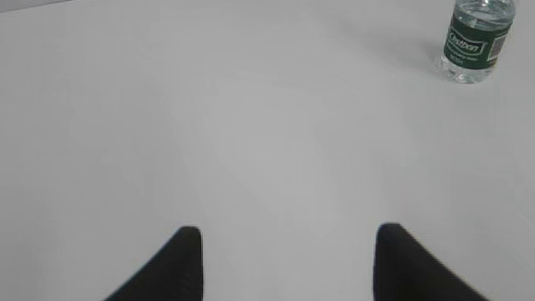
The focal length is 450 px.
- What's the vertical misalignment between the gripper heading and the bottle, seen in the wrist cam (cm)?
- up 2.6 cm
- Given the gripper's current pointing direction, how far ahead of the fingertips is the bottle (cm)?
- 37.1 cm
- is the bottle more right than the gripper fingers
Return a boolean.
- true
